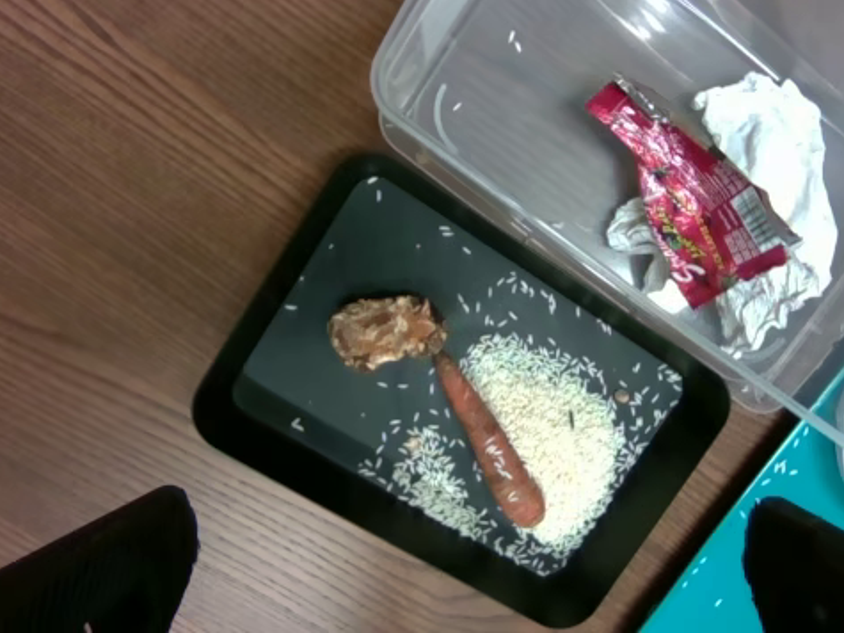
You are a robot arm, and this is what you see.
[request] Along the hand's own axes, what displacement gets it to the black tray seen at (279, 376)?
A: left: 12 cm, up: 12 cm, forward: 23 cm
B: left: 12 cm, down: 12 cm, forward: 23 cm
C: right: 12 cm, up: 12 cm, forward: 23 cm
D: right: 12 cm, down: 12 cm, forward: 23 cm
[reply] B
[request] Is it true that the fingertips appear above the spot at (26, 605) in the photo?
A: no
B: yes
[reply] B
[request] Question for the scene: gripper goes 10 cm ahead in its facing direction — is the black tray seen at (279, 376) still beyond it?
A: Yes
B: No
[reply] A
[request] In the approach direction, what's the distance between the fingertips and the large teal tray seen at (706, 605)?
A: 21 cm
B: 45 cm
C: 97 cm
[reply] A
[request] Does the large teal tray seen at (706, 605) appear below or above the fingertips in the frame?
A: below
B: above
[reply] A
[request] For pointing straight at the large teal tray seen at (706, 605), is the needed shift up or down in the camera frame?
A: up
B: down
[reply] B
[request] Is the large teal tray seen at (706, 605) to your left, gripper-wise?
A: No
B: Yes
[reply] A
